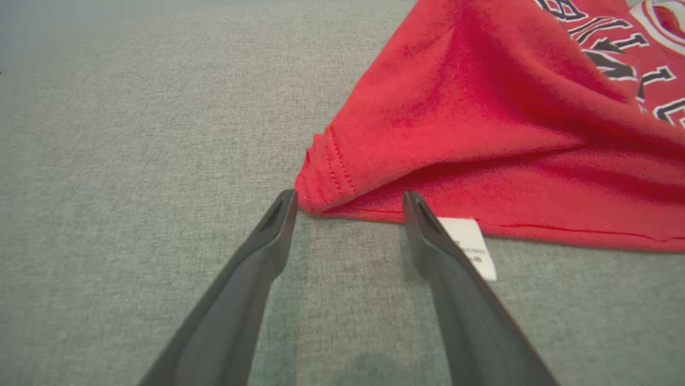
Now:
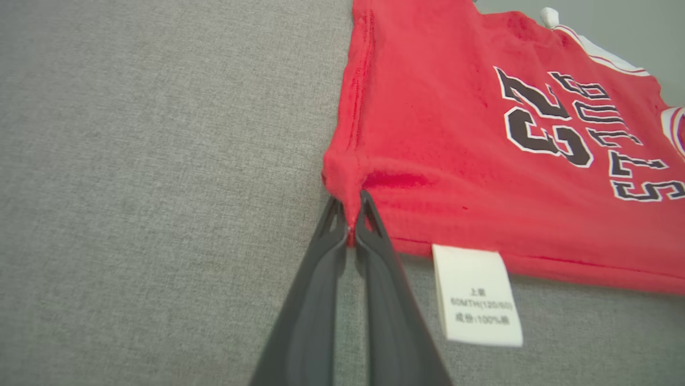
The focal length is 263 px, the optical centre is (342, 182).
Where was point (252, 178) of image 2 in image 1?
[187, 290]
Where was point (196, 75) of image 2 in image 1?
[111, 170]
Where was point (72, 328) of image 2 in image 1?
out of view
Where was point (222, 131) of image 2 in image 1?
[144, 232]
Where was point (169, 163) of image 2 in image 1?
[76, 298]
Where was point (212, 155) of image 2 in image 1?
[130, 271]
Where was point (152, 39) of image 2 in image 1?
[64, 143]
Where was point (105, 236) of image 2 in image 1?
out of view
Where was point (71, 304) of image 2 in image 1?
out of view
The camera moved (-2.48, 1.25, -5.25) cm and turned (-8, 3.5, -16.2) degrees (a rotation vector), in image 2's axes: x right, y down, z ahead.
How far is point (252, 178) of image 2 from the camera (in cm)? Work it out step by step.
Match in image 1: (187, 290)
Lens distortion: small
Without the rotation = (187, 290) rotated by (8, -3.5, 16.2) degrees = (151, 204)
Disparity in x = 151 - 252 = -101 px
Pixels from centre = 151 - 342 = -191 px
Depth = (focal length · move right - pixels from centre · move ahead) / disparity = (263 · (-2.48) - (-191) · (-5.25)) / (-101) = (-652.24 - 1002.75) / (-101) = -1654.99 / (-101) = 16.4 cm
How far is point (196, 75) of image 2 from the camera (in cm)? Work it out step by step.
Match in image 1: (111, 170)
Lens distortion: too large to triangulate
Estimated depth ≈ 18.2 cm
